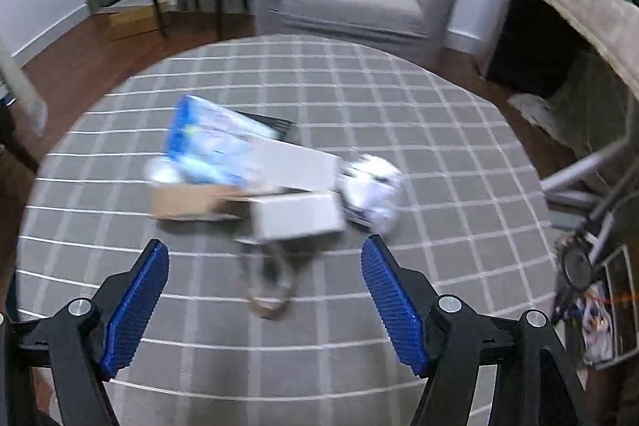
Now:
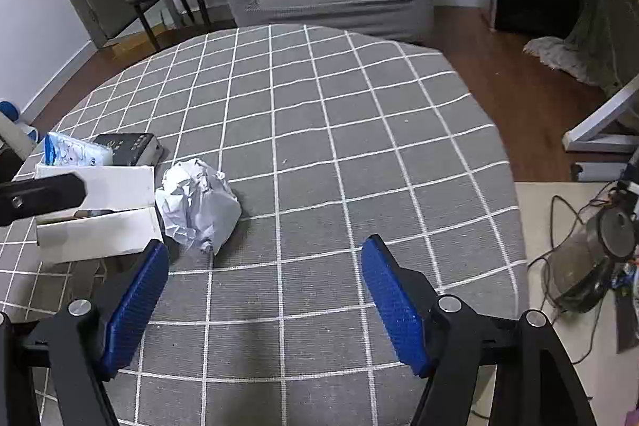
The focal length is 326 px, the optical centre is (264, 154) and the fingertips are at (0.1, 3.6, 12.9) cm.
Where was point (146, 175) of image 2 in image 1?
[328, 160]
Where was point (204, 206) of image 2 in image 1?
[395, 201]
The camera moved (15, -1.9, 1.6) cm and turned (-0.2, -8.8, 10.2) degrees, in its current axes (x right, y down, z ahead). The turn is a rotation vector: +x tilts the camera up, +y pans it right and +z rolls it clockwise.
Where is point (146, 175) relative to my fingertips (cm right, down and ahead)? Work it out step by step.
Same point in image 1: (328, 160)
Lens distortion: small
Without the rotation = (328, 160) rotated by (0.2, 8.8, -10.2) degrees = (382, 143)
Disparity in x = 382 - 146 = 236 px
Pixels from centre = 382 - 264 = 118 px
Depth = (focal length * move right - pixels from centre * move ahead) / disparity = (326 * 15 - 118 * 1.6) / 236 = (4890 - 188.8) / 236 = 4701.2 / 236 = 19.9 cm
Right of the camera: about -7.6 cm
Down from the camera: about 1.4 cm
From the fingertips = (right, down, depth) - fingertips = (-7.6, 1.4, 19.9) - (0.1, 3.6, 12.9) = (-7.7, -2.2, 7.0) cm
Between the fingers? no
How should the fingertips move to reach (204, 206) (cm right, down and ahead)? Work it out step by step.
Same point in image 1: (395, 201)
Lens distortion: small
Without the rotation = (395, 201) rotated by (0.2, 8.8, -10.2) degrees = (464, 173)
Disparity in x = 464 - 204 = 260 px
Pixels from centre = 464 - 264 = 200 px
Depth = (focal length * move right - pixels from centre * move ahead) / disparity = (326 * 15 - 200 * 1.6) / 260 = (4890 - 320) / 260 = 4570 / 260 = 17.6 cm
Right of the camera = (x - centre x) * depth / focal length = (204 - 264) * 17.6 / 326 = -3.2 cm
Down from the camera = (y - centre y) * depth / focal length = (206 - 154) * 17.6 / 326 = 2.8 cm
From the fingertips = (right, down, depth) - fingertips = (-3.2, 2.8, 17.6) - (0.1, 3.6, 12.9) = (-3.3, -0.8, 4.7) cm
Between the fingers? no
